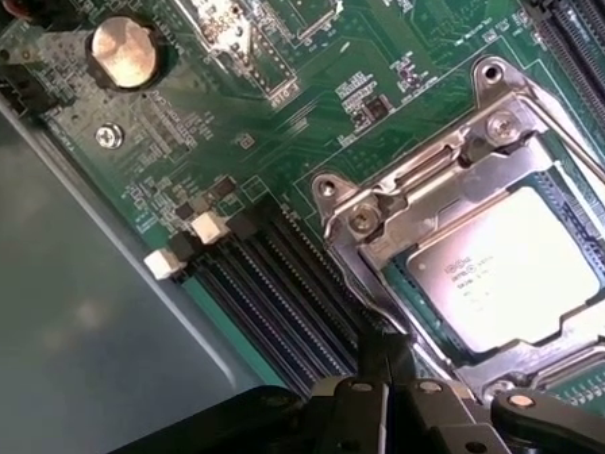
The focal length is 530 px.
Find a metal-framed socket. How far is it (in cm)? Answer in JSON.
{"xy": [378, 208], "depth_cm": 15.2}
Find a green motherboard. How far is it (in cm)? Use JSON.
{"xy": [251, 4], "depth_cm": 14.5}
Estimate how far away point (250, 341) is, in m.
0.176
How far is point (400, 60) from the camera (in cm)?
14.3
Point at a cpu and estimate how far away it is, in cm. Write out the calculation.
Position in the image: (507, 264)
Opposite edges: (444, 319), (568, 235)
Apparent size = √((568 - 444)² + (319 - 235)²) = 150 px
Physical size ≈ 4.2 cm
Distance from the camera = focal length × physical size / apparent size = 530 × 4.2 / 150 = 14.8 cm
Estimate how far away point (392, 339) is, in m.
0.138
